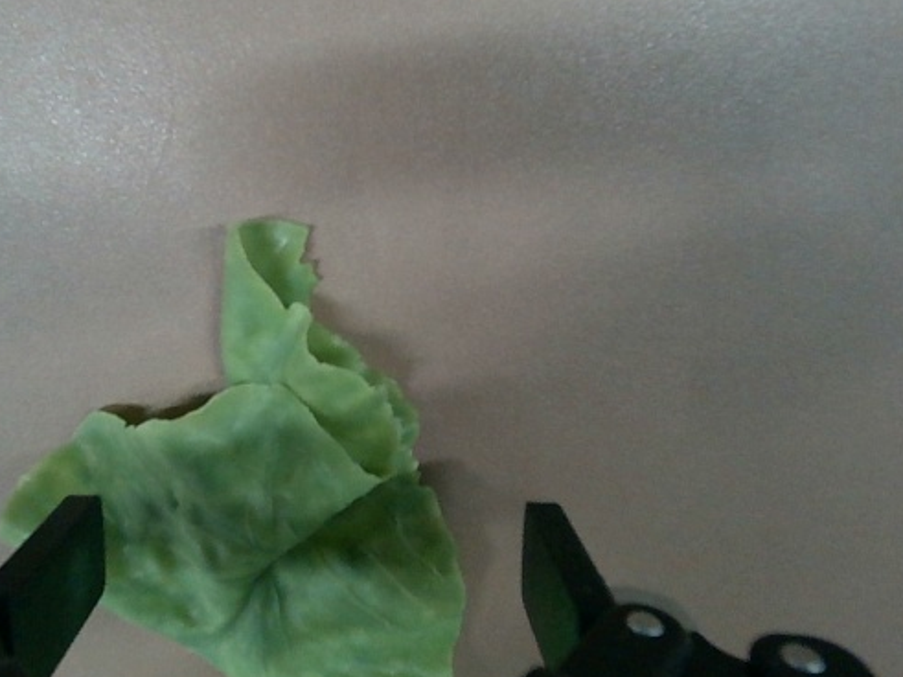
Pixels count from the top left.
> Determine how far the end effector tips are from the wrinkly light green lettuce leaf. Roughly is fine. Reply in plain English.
1 centimeter from the fingertips.
